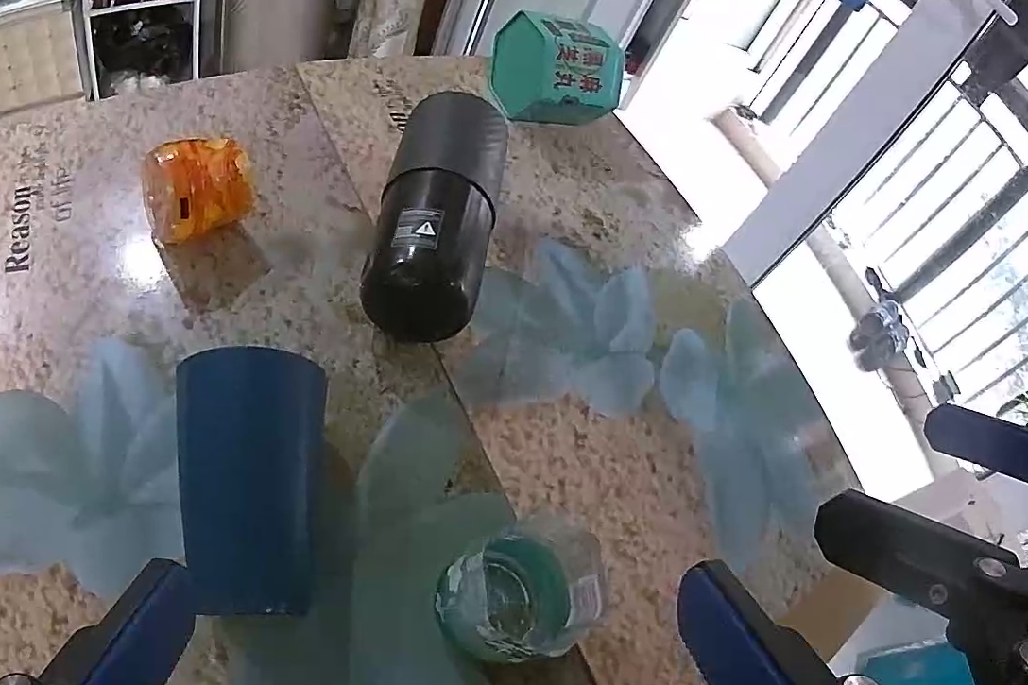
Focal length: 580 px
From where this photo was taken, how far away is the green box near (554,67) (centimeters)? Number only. 42.5
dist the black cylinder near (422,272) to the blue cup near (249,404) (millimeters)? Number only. 117
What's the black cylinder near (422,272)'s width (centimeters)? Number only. 6.6
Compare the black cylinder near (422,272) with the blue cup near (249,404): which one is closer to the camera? blue cup
